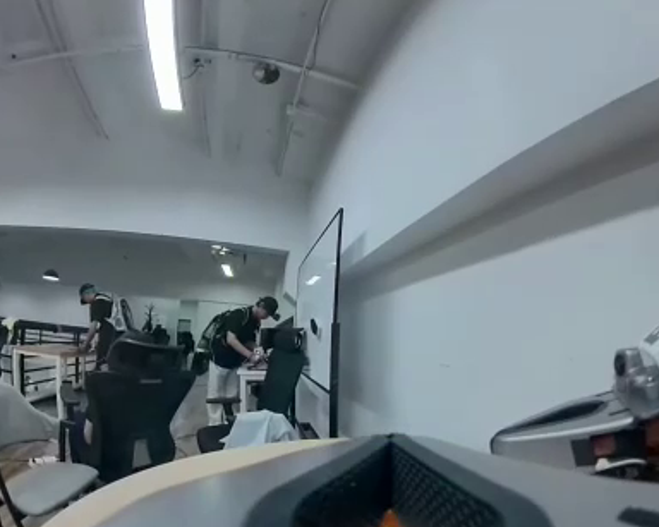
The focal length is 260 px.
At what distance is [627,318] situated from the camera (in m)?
0.294

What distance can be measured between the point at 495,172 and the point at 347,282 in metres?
1.402

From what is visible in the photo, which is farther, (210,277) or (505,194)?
(210,277)

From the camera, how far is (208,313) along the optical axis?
15.507ft

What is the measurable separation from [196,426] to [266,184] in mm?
3044

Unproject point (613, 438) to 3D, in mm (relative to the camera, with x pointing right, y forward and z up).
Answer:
(160, 70, -96)

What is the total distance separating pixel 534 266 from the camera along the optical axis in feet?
1.785

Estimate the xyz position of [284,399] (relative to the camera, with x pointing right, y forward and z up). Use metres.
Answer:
(-0.305, 1.460, -0.811)

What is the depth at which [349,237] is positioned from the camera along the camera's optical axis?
158.9 cm

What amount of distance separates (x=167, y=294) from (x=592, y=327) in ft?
18.089

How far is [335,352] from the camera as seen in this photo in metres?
1.094

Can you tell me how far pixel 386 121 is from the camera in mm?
1323

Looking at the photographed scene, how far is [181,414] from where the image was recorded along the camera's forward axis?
2.904 metres

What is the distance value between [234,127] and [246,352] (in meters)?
2.393

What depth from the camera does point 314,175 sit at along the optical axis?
333.6 cm

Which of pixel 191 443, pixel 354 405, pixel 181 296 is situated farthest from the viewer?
pixel 181 296

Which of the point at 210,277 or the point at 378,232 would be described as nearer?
the point at 378,232

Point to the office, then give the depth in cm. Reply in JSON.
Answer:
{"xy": [239, 345], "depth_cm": 231.7}
